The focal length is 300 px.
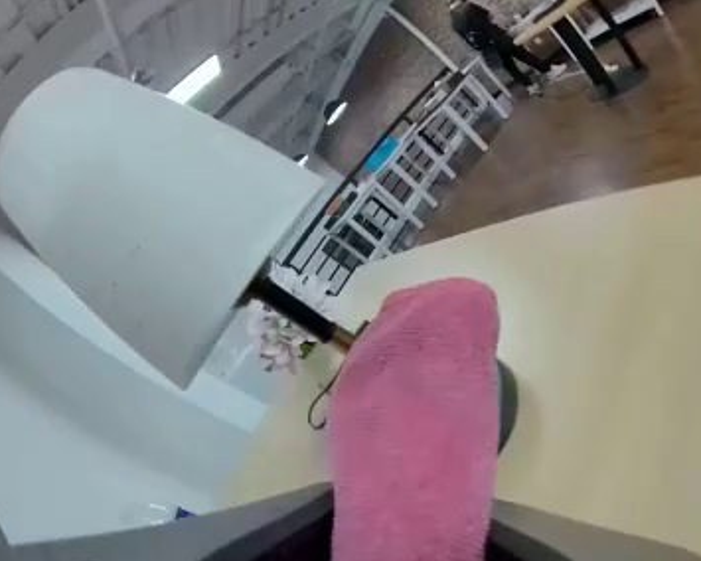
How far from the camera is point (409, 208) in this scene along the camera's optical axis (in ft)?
12.185

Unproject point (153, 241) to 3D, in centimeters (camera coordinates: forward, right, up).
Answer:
(12.4, -8.7, 1.9)

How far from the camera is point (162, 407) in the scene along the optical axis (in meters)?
1.043

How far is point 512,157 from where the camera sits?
2550 millimetres

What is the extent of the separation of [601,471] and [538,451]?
0.158 ft

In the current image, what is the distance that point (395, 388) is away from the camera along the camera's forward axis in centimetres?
8.1

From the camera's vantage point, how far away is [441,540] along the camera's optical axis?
54 millimetres

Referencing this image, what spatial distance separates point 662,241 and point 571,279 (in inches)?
3.40

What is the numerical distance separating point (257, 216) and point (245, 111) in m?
4.721

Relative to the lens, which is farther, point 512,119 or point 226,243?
point 512,119

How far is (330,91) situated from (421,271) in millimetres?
5632

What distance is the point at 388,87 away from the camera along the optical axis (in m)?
4.678

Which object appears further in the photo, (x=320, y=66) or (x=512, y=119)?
(x=320, y=66)

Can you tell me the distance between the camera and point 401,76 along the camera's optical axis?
14.884 ft

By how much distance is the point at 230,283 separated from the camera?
12.5cm

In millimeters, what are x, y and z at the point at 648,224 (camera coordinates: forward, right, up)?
(187, 253, 63)

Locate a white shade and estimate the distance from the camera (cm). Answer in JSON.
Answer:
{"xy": [149, 234], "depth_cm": 12.4}

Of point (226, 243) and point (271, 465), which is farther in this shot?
point (271, 465)

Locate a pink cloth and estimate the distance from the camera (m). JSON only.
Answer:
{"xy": [403, 492], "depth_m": 0.062}
